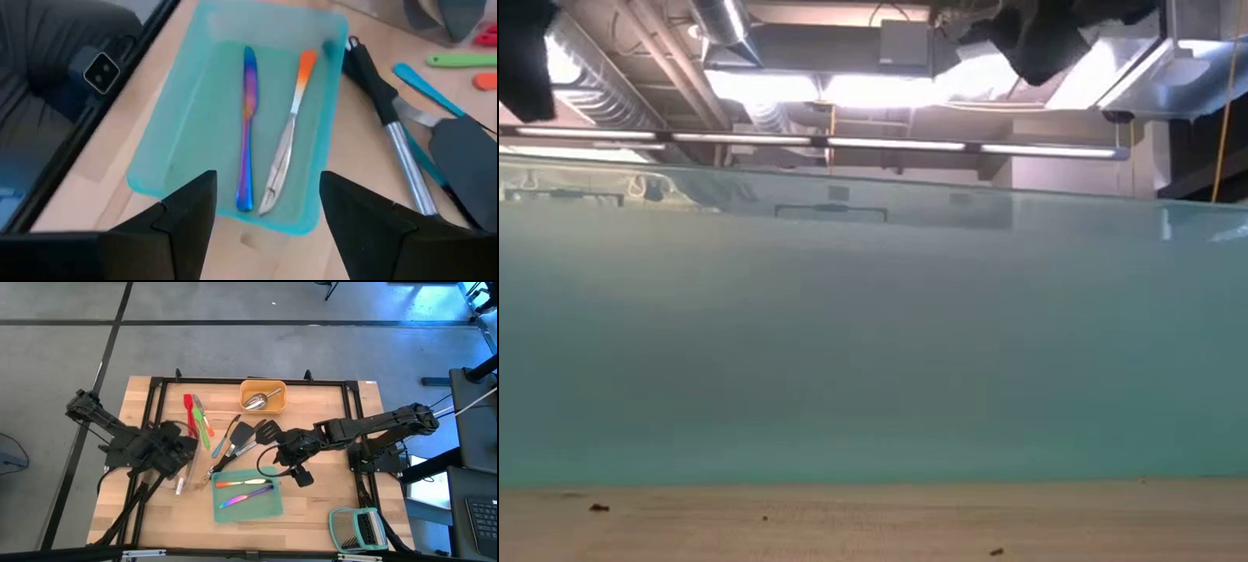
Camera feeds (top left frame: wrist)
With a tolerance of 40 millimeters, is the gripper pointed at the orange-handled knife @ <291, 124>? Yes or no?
No
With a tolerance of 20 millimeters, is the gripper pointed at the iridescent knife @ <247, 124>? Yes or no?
No
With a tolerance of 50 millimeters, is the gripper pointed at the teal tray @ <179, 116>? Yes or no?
No
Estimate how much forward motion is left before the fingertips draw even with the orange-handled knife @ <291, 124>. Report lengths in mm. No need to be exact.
212
